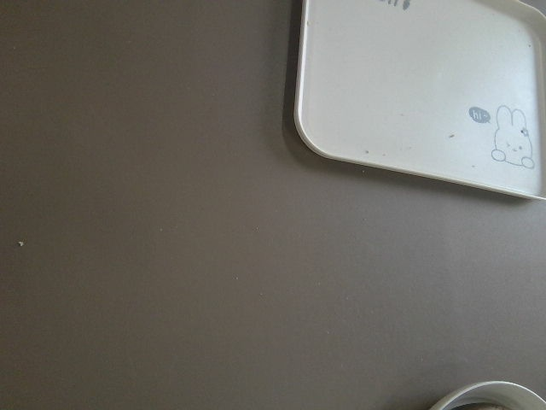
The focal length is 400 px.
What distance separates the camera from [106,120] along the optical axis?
0.898 feet

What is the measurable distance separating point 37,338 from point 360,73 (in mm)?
319

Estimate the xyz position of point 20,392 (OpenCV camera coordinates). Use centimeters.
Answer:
(-15.0, 11.0, 23.3)

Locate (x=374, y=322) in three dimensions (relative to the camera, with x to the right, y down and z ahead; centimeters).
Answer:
(8.2, 9.4, 32.4)

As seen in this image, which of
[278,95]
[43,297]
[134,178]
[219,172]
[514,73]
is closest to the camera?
[43,297]

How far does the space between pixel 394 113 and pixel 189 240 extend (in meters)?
0.22

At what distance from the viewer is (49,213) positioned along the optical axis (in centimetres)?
25.3

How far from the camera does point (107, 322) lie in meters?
0.26

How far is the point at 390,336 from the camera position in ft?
1.07

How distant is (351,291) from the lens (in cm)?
32.1

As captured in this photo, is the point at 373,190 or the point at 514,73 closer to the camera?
the point at 373,190

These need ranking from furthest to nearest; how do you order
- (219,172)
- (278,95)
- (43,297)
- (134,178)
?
(278,95)
(219,172)
(134,178)
(43,297)

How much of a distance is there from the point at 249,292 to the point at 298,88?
168mm

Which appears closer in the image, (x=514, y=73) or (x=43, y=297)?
(x=43, y=297)

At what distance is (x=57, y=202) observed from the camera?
25.5cm

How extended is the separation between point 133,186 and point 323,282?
6.29 inches

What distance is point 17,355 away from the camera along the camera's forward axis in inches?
9.27

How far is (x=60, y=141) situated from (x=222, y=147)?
10.9 cm

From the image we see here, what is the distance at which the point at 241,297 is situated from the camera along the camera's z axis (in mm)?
288

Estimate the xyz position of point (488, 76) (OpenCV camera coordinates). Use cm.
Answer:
(22.5, -13.7, 41.4)

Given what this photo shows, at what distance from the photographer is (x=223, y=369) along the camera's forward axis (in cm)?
27.6

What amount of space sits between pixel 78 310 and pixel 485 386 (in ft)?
1.05

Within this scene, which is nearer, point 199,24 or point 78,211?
point 78,211
